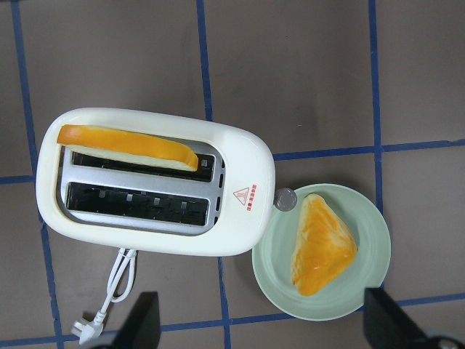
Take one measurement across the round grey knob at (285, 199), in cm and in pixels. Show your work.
Actual size ≈ 2.4 cm
Edge pixels: (285, 187), (285, 211)
Size in pixels = 211 - 187 = 24 px
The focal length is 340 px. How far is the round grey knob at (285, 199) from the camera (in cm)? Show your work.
Depth = focal length * actual size / size in pixels = 340 * 2.4 / 24 = 34.0 cm
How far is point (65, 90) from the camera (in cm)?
45.5
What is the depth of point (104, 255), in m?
0.484
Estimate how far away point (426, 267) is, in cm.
51.7
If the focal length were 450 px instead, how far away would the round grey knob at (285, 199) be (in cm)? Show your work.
Depth = focal length * actual size / size in pixels = 450 * 2.4 / 24 = 45.0 cm
